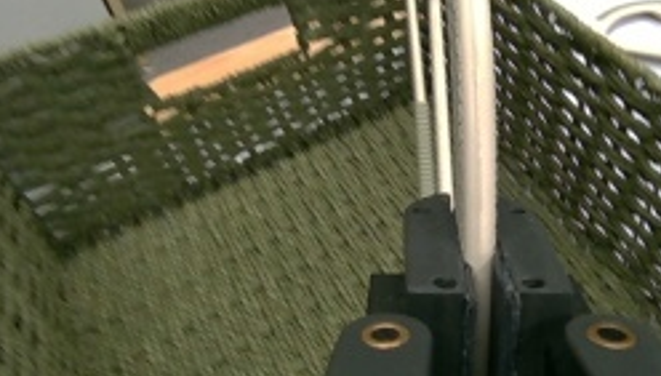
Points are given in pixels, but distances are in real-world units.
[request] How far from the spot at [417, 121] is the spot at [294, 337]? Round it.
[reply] From the spot at [294, 337] to the spot at [417, 121] it is 0.15 metres.
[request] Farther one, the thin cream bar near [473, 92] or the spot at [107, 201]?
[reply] Between the thin cream bar near [473, 92] and the spot at [107, 201], the greater distance from the camera belongs to the spot at [107, 201].
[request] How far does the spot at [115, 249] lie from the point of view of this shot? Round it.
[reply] The distance from the camera to the spot at [115, 249] is 0.34 metres.
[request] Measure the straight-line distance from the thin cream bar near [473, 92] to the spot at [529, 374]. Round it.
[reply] The distance separating the thin cream bar near [473, 92] and the spot at [529, 374] is roughly 0.04 metres.
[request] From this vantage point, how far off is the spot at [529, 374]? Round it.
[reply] The spot at [529, 374] lies at roughly 0.08 metres from the camera.
